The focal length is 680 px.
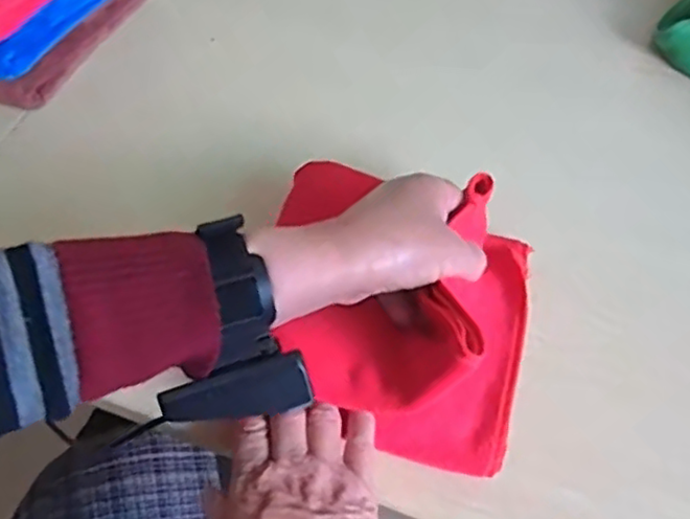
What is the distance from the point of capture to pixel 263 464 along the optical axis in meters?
0.347

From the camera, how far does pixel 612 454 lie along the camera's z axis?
40.1 centimetres

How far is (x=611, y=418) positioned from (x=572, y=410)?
24 millimetres

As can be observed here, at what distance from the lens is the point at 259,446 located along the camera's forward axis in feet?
1.166

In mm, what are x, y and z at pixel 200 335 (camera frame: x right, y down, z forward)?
(-64, 33, 300)

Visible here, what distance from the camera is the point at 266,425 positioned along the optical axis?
0.363m

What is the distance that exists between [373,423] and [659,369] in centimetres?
19.4

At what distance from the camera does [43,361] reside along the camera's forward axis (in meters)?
0.272

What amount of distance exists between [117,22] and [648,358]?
1.619 feet

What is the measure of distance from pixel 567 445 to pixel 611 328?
91mm

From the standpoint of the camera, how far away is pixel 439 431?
0.383m

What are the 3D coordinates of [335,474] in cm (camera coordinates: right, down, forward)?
(-0.5, 10.9, 34.6)

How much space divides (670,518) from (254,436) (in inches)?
9.20

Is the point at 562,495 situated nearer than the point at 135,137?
Yes

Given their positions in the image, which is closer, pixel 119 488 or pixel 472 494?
pixel 472 494

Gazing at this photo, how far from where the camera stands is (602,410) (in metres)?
0.418

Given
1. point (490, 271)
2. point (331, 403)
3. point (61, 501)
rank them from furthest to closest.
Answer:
point (61, 501)
point (490, 271)
point (331, 403)

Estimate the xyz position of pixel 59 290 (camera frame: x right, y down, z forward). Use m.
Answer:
(-0.114, 0.012, 0.273)

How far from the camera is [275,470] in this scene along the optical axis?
34.4 cm

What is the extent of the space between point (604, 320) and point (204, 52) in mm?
398

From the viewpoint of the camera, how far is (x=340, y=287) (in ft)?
1.079

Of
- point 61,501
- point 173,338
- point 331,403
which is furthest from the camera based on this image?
point 61,501
